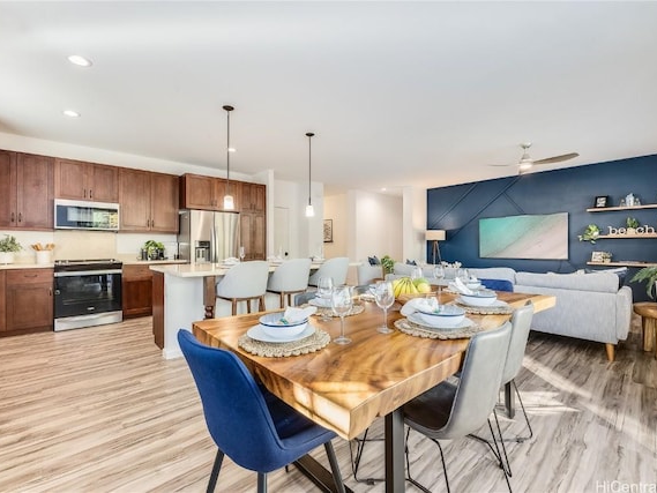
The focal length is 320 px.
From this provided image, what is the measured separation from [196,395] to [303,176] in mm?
4587

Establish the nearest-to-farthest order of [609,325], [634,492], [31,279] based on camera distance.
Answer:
[634,492]
[609,325]
[31,279]

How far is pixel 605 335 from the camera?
10.2 ft

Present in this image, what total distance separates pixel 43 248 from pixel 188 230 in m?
1.79

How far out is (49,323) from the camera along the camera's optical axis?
385cm

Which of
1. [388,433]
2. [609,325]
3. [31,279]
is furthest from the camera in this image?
[31,279]

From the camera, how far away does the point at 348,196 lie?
26.4 ft

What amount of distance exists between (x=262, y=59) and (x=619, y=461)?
10.6 ft

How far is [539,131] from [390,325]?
3746 millimetres

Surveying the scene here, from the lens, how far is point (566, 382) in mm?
2618

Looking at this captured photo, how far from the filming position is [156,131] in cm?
377

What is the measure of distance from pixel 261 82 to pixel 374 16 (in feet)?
3.70

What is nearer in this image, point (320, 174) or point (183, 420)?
point (183, 420)

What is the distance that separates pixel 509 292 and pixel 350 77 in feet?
6.94

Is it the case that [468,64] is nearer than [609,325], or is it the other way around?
[468,64]

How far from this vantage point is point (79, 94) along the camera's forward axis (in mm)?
2842

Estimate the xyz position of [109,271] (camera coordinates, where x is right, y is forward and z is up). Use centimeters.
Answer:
(-290, 414, -34)

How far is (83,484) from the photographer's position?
1470mm

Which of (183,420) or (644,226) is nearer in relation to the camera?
(183,420)

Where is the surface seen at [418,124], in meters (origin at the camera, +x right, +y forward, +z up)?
(1.02, 3.65, 1.39)

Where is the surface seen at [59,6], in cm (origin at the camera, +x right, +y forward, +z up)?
(-156, 181, 139)

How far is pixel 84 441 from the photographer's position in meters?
1.78

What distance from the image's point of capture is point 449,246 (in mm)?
7647
